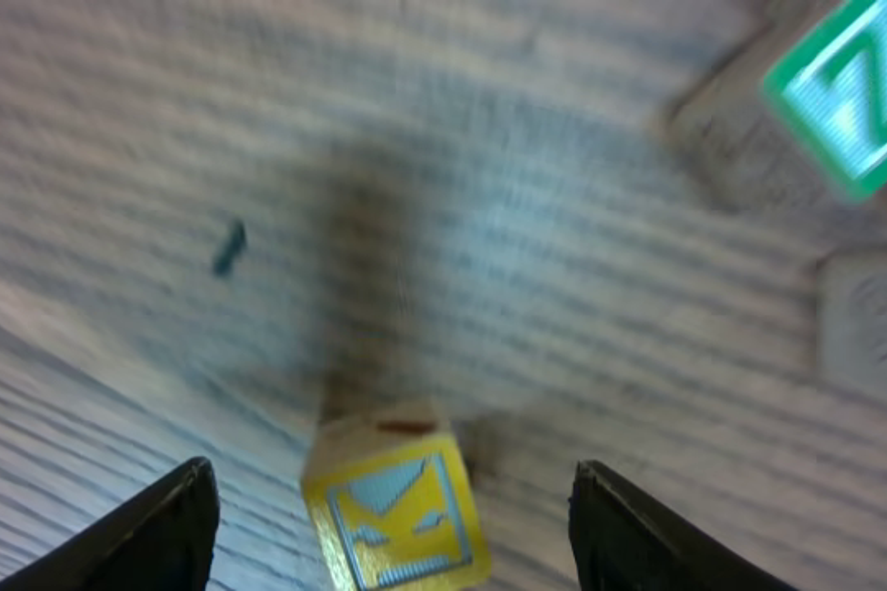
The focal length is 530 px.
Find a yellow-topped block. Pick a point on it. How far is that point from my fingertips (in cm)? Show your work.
Where the fingertips would meet: pixel (390, 488), depth ≈ 9.5 cm
Yellow-topped block: pixel (386, 491), depth ≈ 9.7 cm
Forward = object depth - fingertip depth = 9.7 - 9.5 = 0.2 cm
Right of the fingertips ≈ -0.1 cm
Down from the fingertips ≈ 0.1 cm
Distance = √(forward² + right² + down²) = √(0.2² + (-0.1)² + 0.1²) = 0.2 cm
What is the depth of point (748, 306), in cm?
12.8
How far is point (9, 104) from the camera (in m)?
0.120
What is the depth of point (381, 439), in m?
0.106
